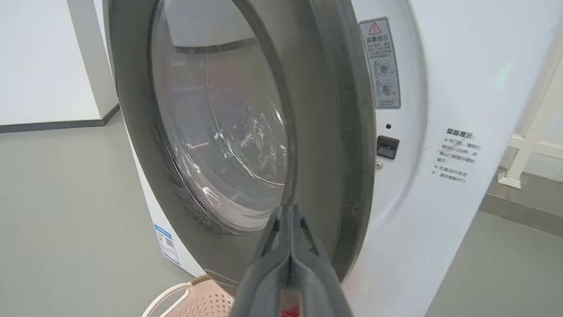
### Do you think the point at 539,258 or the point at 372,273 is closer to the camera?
The point at 372,273.

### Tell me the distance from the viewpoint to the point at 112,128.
About 58.8 inches.

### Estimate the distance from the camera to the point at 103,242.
About 30.2 inches.

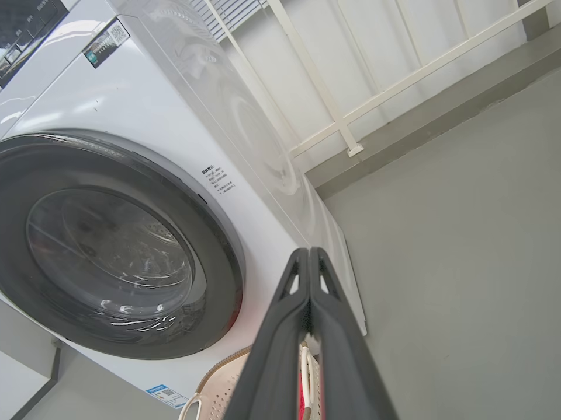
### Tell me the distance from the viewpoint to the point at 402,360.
About 20.9 inches.

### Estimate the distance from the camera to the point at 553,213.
About 21.9 inches.

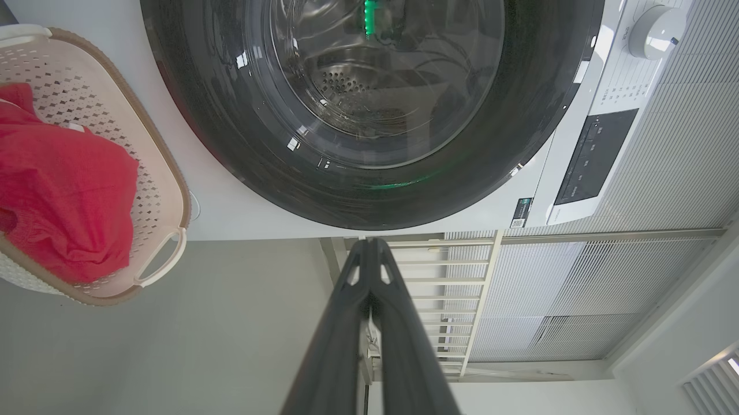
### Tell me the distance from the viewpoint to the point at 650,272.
About 63.5 inches.

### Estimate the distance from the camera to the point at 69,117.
About 14.1 inches.

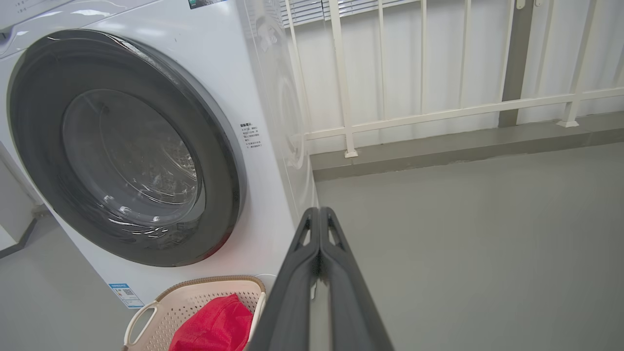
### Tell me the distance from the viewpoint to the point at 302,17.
About 41.4 inches.

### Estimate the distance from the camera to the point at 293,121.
About 25.0 inches.

